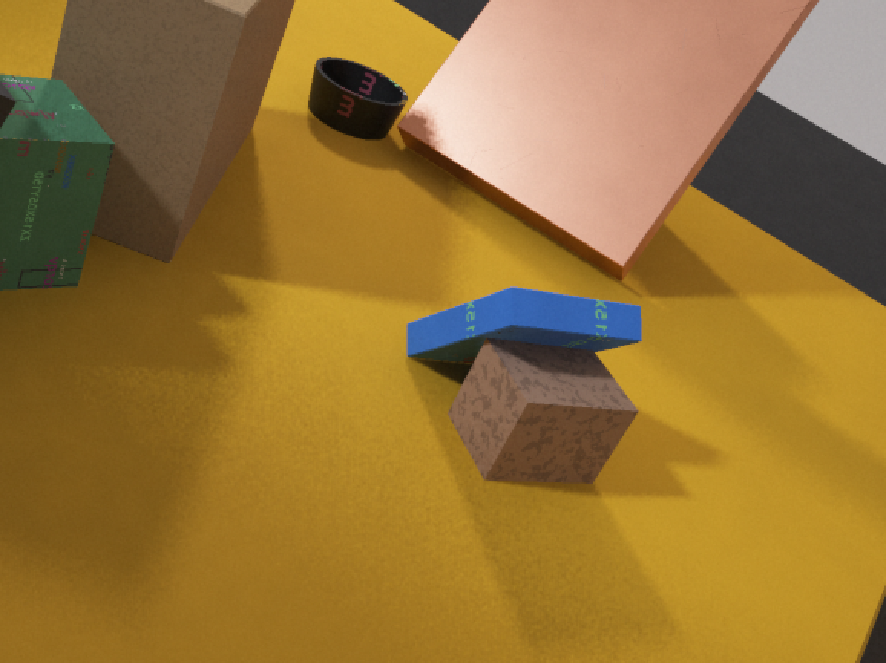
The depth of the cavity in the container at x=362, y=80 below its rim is 2.0 cm.
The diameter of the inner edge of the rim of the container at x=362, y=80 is 4.9 cm.
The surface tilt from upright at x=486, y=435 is 0 degrees.
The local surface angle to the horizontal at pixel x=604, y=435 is 90 degrees.
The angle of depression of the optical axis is 29 degrees.
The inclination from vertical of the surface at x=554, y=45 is 36 degrees.
